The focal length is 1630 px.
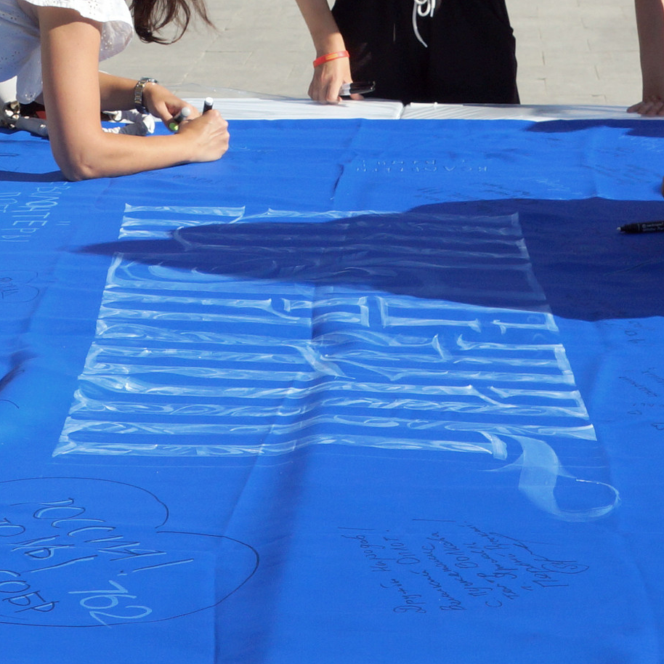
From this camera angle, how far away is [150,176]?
342 cm

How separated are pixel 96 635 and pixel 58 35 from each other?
1584mm

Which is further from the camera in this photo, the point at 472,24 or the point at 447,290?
the point at 472,24

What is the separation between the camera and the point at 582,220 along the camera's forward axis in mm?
3087

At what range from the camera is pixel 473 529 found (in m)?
1.92

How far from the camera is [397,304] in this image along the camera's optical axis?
268 centimetres

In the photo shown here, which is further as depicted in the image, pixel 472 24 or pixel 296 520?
pixel 472 24

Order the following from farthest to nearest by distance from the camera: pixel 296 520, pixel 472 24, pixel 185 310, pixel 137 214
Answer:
1. pixel 472 24
2. pixel 137 214
3. pixel 185 310
4. pixel 296 520

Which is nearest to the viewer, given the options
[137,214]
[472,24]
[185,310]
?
[185,310]

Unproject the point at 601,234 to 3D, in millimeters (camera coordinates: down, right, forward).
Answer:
(-181, 503, 3009)

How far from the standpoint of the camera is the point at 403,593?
1.78 m

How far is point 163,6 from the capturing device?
10.8 feet

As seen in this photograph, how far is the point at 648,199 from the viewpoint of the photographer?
3209 mm

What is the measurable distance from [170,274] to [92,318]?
0.22 metres

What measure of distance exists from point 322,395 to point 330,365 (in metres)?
0.12

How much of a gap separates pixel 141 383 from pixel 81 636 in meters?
0.72

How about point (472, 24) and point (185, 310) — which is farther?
point (472, 24)

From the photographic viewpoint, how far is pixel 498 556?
186cm

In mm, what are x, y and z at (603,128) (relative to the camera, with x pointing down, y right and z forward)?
(-474, 635, 3758)

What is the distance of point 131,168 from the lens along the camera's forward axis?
11.1 ft

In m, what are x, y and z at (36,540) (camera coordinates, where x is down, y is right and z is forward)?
(0.24, -0.33, 1.91)

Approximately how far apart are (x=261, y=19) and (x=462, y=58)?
531cm

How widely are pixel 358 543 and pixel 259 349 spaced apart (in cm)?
67
